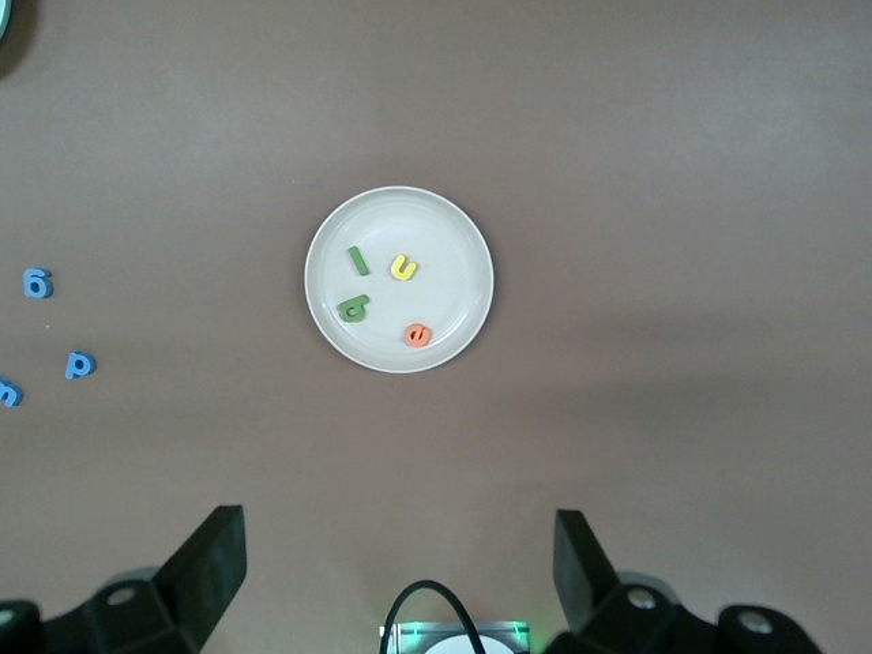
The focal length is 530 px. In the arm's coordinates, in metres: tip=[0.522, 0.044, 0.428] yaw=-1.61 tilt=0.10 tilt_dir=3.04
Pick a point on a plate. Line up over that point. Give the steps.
Plate: pixel (398, 262)
Going straight down, the gripper lands at: (427, 300)
Offset right in the picture ≈ -0.031 m
Offset up in the picture ≈ 0.044 m
Picture right, in the arm's axes = (cos(yaw), sin(yaw)) = (cos(-1.61), sin(-1.61)) = (-0.039, -0.999)
Picture up, in the arm's axes = (-sin(yaw), cos(yaw)) = (0.999, -0.039)
Move = offset right × picture right + offset up × picture up = -0.031 × (-0.039, -0.999) + 0.044 × (0.999, -0.039) = (0.045, 0.029) m
Goal = tip + move = (0.522, 0.044) + (0.045, 0.029) = (0.567, 0.073) m
Length of the move = √(0.045² + 0.029²) = 0.054 m
Lined up to begin with (within 0.02 m)? 0.054 ≥ 0.02, so no
